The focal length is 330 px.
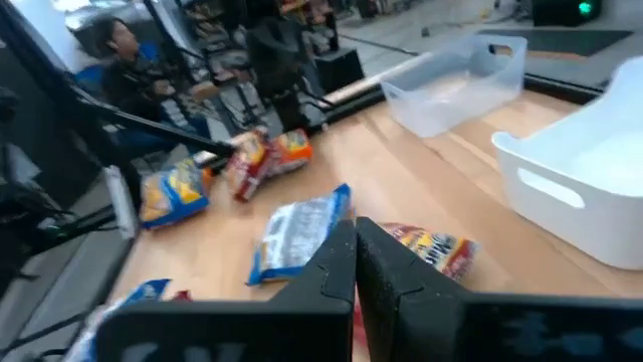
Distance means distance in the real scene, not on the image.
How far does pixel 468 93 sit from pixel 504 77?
0.062 m

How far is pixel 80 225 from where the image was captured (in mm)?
690

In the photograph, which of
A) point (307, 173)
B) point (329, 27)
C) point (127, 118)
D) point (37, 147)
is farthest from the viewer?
point (37, 147)

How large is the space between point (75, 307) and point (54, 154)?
11.201ft

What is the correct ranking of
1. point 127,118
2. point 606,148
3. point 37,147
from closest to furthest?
point 606,148 → point 127,118 → point 37,147

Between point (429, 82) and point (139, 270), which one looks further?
point (429, 82)

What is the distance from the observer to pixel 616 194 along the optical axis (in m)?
0.209

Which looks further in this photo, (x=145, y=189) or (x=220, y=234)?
(x=145, y=189)

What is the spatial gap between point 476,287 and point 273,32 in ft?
1.194

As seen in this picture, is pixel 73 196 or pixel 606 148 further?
pixel 73 196

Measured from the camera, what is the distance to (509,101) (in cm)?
50.1

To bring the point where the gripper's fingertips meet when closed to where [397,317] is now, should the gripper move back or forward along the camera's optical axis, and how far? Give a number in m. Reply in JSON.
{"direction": "back", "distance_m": 0.044}

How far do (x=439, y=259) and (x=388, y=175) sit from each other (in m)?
0.205

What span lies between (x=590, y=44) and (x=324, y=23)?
2591 millimetres

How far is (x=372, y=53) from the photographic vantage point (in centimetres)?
356.2

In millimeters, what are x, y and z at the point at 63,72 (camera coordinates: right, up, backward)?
(-464, 195, -584)

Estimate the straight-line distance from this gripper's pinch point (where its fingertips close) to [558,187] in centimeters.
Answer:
22.6

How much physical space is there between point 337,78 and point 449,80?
5.130 ft

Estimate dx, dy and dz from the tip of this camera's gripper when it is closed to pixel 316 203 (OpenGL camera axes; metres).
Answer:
(-0.015, -0.010, -0.304)

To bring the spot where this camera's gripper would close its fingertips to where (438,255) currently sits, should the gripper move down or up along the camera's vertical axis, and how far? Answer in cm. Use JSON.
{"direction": "down", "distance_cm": 4.4}

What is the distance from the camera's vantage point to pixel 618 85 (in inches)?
13.52

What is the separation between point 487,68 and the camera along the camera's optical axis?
0.565 m

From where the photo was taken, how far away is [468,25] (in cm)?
322.9

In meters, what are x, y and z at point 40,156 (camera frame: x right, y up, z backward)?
(-2.540, 0.221, -2.931)

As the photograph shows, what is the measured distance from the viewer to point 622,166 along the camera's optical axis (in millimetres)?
320

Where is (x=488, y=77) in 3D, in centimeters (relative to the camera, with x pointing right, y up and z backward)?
(24.9, 15.2, -48.1)

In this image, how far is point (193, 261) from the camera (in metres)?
0.463
